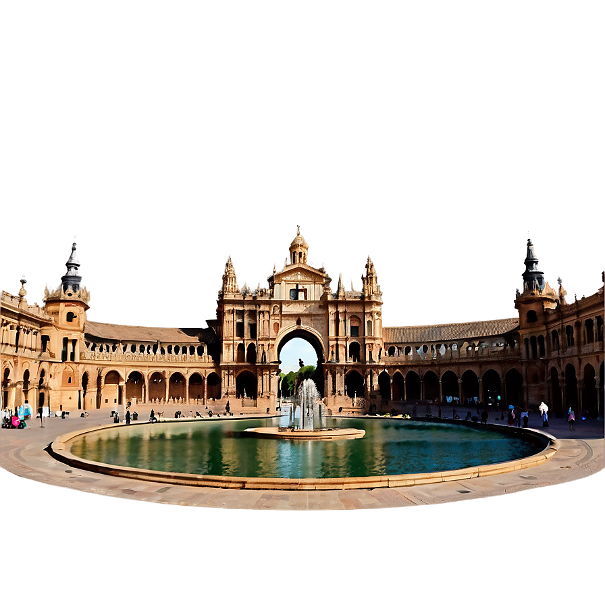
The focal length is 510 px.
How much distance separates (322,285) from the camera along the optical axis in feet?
221

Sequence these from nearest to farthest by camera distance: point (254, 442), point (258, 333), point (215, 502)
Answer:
point (215, 502) → point (254, 442) → point (258, 333)

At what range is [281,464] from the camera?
805 inches

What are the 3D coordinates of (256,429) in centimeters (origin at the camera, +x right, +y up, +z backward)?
(-292, -816, -3269)

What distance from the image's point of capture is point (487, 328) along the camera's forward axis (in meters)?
64.4

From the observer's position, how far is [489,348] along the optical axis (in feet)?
185

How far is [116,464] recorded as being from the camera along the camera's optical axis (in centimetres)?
1991

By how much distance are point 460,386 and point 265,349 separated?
2357cm

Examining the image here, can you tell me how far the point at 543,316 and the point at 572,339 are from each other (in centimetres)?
548

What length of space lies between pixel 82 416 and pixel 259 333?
81.9ft

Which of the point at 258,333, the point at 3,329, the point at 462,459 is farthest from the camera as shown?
the point at 258,333

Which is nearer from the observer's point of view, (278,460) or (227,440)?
(278,460)

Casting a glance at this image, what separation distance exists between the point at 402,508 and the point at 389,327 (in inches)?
2408

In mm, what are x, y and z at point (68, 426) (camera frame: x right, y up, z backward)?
(-15458, -8186, -33688)

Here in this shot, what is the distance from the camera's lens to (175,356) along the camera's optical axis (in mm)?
63125

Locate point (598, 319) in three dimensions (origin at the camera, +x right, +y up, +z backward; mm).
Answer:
(21704, -1262, -37375)

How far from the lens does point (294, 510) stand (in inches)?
474

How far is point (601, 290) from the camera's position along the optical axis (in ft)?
121

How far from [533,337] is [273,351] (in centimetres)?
3004

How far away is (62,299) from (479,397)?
45.5 metres

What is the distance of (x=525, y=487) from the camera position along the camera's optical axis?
14.3m

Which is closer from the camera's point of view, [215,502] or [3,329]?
[215,502]

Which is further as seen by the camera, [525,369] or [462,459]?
[525,369]
